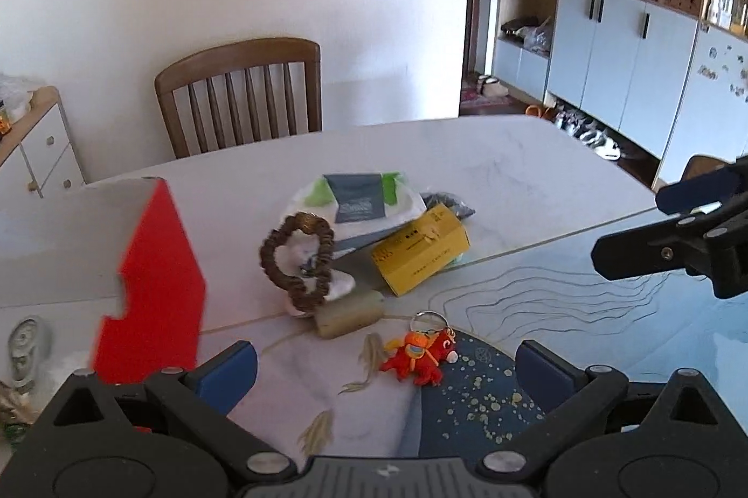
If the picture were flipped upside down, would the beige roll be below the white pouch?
no
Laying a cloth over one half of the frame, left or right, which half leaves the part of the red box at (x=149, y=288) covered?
left
